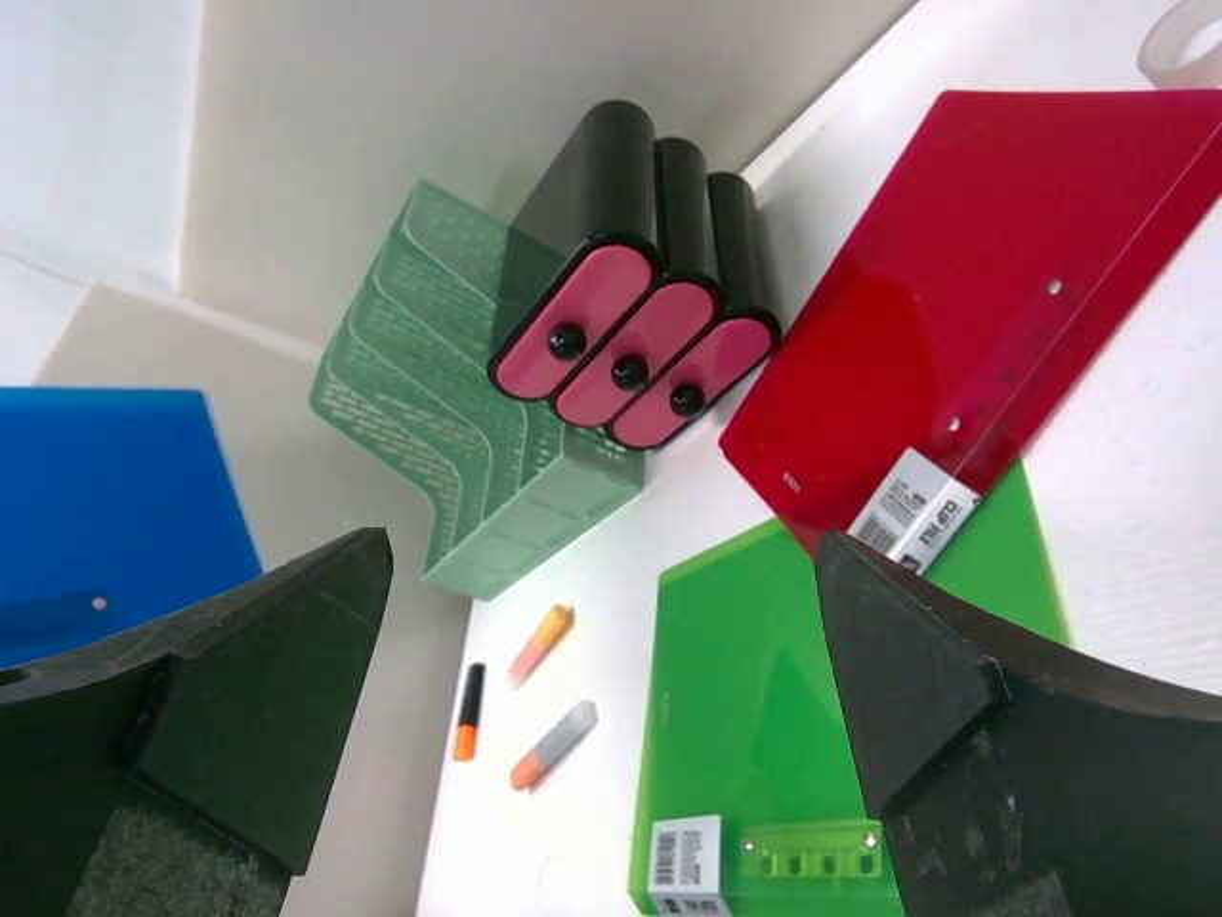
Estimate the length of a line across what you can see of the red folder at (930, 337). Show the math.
Real span ≈ 31.2 cm
Edge pixels: (787, 522), (1120, 94)
Span in pixels = √((1120 - 787)² + (522 - 94)²) = 542 px
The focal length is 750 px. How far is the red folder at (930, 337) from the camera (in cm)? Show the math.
Depth = focal length × real span / span in pixels = 750 × 31.2 / 542 = 43.2 cm
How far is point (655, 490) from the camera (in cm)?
68.5
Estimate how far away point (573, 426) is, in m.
0.688
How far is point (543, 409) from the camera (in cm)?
80.4
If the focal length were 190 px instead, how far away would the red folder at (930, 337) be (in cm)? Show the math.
Depth = focal length × real span / span in pixels = 190 × 31.2 / 542 = 10.9 cm
